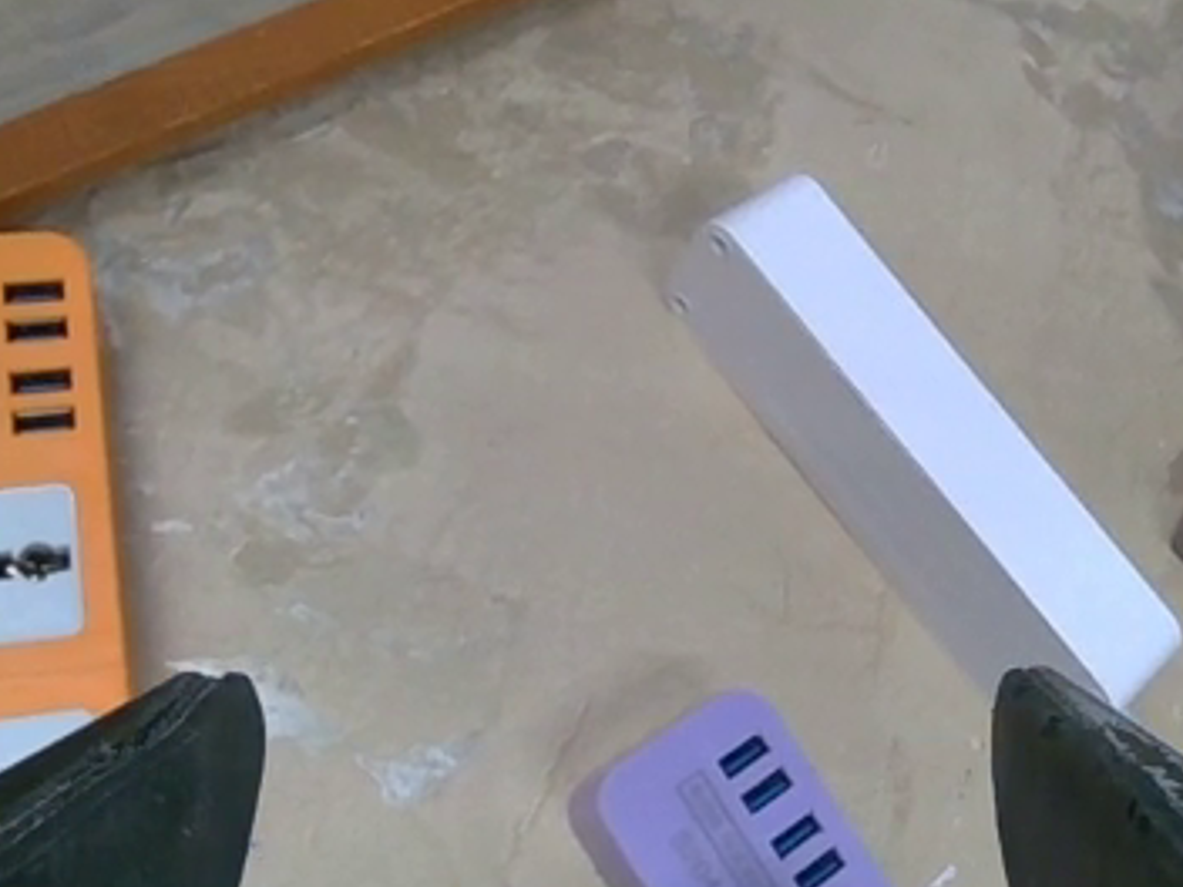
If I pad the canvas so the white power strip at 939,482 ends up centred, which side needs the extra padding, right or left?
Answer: Right.
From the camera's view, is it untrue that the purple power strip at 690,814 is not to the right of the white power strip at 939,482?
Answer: No.
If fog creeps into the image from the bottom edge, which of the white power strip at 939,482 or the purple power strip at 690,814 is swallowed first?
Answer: The purple power strip.
